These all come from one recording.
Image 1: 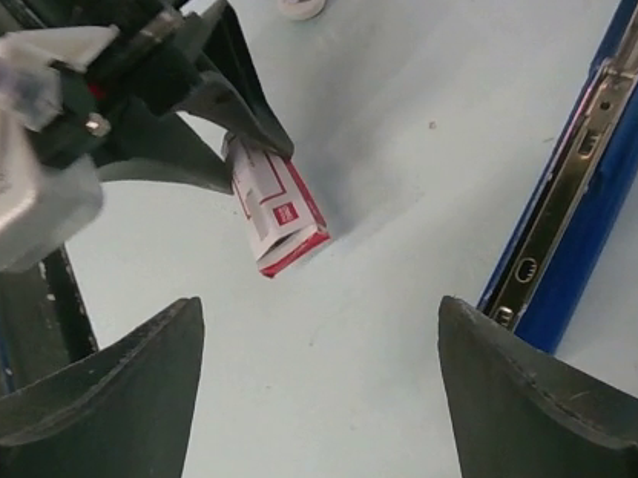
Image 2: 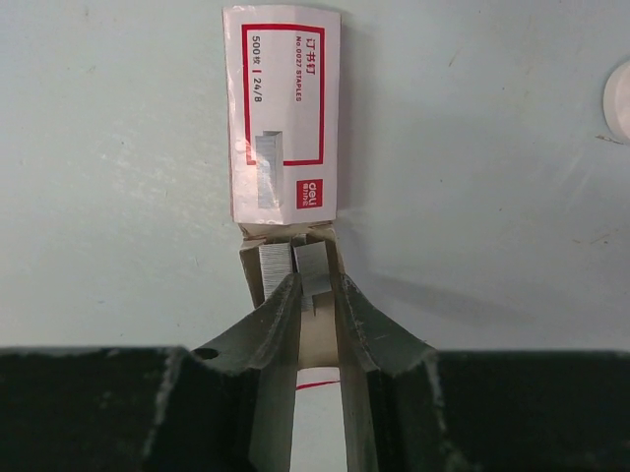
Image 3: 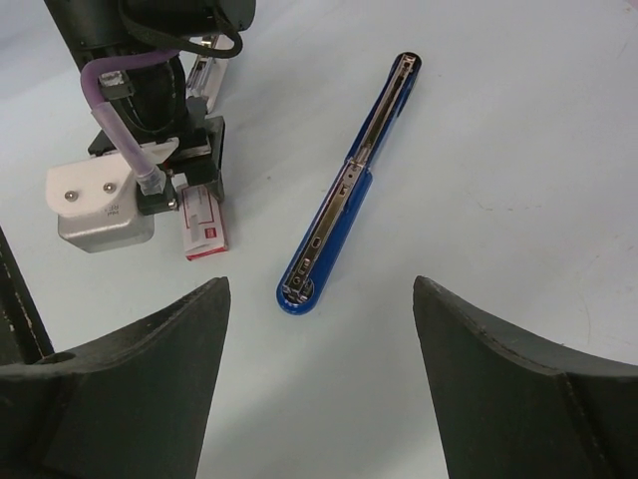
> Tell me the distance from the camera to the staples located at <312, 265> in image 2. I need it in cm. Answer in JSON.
{"answer_cm": 15.0}
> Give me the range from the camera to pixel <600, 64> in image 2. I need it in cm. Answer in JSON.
{"answer_cm": 13.7}
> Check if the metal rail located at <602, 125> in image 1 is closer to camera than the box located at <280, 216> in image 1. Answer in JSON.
{"answer": true}
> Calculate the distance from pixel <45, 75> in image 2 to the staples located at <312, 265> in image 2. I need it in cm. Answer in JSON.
{"answer_cm": 12.2}
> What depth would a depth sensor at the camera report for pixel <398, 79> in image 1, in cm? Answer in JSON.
{"answer_cm": 31.6}
